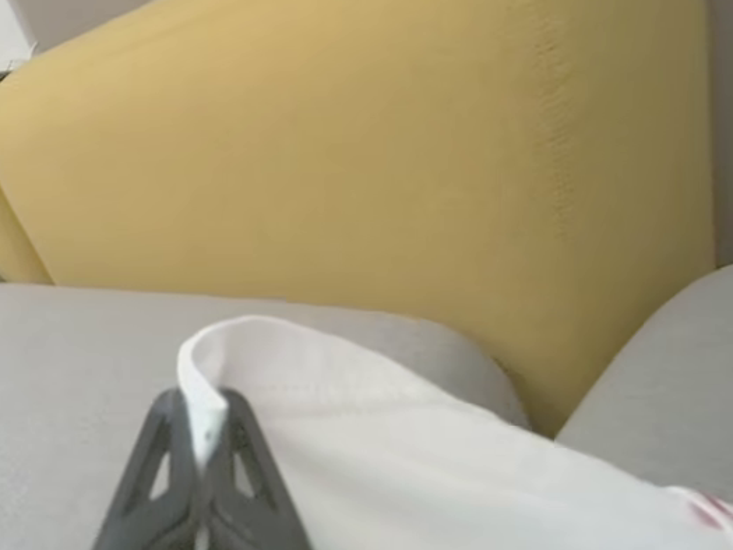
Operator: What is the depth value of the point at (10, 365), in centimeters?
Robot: ~75.0 centimeters
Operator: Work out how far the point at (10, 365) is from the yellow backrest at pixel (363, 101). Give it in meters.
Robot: ~0.503 meters
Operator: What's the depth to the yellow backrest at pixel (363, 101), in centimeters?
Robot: ~65.2 centimeters
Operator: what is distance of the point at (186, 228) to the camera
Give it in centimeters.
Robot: ~91.7 centimeters
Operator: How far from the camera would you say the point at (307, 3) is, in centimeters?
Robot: ~66.6 centimeters
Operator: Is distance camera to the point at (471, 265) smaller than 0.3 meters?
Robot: no
